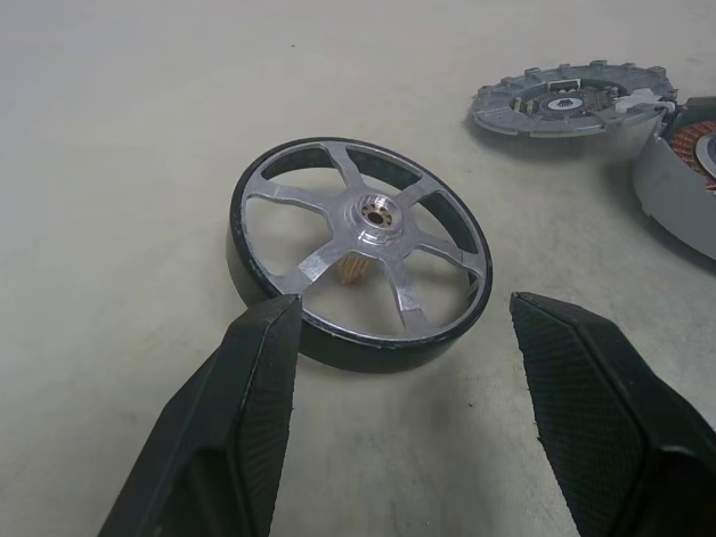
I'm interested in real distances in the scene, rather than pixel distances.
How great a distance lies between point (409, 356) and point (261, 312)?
1.31 inches

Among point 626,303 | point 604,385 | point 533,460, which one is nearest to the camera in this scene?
point 604,385

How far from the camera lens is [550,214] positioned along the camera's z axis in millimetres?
156

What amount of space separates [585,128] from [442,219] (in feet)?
0.22

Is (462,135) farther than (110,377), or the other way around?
(462,135)

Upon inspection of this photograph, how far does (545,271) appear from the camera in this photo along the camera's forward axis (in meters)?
0.14

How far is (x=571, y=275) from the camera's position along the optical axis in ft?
0.45

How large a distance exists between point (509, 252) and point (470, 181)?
0.04 meters

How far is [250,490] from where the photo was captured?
2.53 inches

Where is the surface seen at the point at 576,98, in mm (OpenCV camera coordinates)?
(88, -69, 179)

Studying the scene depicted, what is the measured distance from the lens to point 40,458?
0.301ft

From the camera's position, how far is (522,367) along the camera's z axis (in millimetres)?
113

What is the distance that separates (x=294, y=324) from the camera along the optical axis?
0.09m

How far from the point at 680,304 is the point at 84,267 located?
17.6cm

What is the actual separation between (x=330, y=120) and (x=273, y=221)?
72 millimetres

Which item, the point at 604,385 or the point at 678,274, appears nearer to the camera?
the point at 604,385

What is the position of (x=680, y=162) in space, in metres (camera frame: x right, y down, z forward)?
(0.098, -0.032, 0.133)

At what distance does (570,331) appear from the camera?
7.5 centimetres

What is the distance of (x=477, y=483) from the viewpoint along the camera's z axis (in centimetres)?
9.4

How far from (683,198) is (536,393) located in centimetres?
8.6

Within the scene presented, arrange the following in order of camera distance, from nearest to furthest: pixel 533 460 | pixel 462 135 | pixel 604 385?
pixel 604 385 < pixel 533 460 < pixel 462 135

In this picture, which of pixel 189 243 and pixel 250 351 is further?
pixel 189 243

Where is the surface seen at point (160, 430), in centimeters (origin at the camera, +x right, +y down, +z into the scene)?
(-2.7, 2.2, 6.1)
